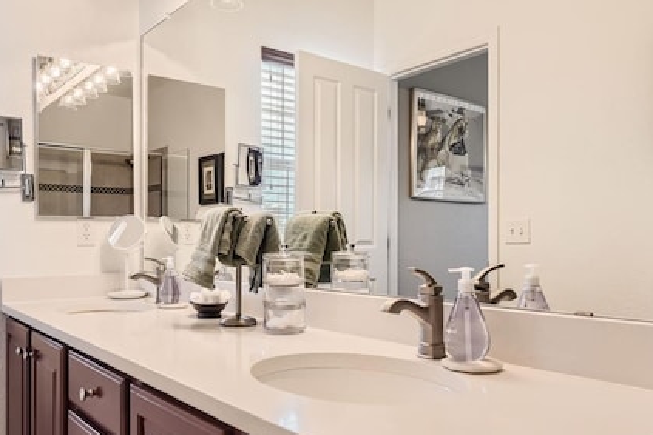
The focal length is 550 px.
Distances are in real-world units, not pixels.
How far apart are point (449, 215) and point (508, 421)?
2.02ft

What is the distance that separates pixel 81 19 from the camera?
2297 mm

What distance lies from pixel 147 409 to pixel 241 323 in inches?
19.9

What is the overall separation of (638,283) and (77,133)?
2.08m

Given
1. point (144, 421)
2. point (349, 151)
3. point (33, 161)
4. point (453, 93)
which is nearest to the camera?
point (144, 421)

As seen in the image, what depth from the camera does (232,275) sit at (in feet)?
6.27

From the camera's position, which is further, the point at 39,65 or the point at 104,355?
the point at 39,65

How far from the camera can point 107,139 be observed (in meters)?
2.35

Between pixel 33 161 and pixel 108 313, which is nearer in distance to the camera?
pixel 108 313

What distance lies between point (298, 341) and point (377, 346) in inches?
7.5

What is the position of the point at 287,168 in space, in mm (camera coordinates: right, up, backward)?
(-123, 149, -1717)

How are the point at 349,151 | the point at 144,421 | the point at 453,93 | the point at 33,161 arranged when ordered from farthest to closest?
the point at 33,161, the point at 349,151, the point at 453,93, the point at 144,421

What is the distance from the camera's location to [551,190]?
1087mm

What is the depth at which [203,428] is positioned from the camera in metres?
0.83

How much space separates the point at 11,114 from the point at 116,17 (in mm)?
650

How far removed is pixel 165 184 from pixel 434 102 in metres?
1.37

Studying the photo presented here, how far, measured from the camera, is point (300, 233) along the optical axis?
1.62 m

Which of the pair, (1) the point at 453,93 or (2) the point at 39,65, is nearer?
(1) the point at 453,93

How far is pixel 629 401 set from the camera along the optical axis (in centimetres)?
81

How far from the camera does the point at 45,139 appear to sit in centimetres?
215

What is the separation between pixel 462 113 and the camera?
4.07ft

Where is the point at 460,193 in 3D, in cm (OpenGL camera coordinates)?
(29, 5, -125)

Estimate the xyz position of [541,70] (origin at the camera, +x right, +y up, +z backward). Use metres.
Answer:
(0.42, 0.29, -1.13)
